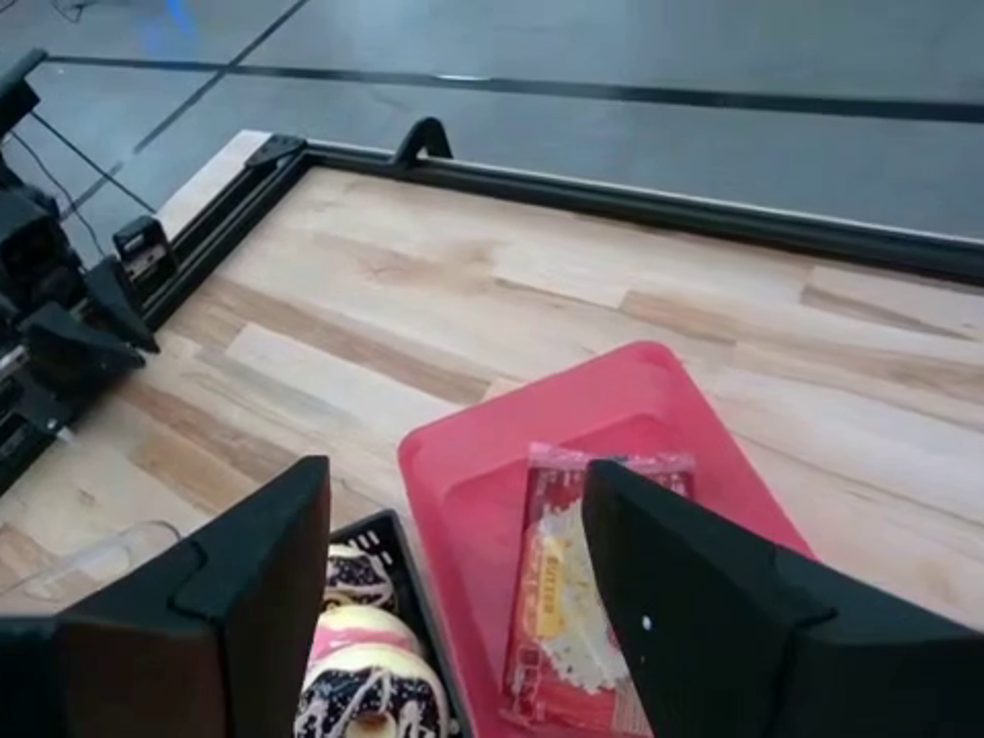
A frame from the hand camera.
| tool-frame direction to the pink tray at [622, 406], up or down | Down |
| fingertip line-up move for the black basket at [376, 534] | Left by 0.024m, then down by 0.193m |
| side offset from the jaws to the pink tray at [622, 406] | Right by 0.147m |
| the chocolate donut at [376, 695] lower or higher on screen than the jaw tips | Lower |
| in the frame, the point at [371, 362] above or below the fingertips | Above |
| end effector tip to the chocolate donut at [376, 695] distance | 0.270m |
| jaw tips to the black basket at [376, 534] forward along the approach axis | 0.269m |
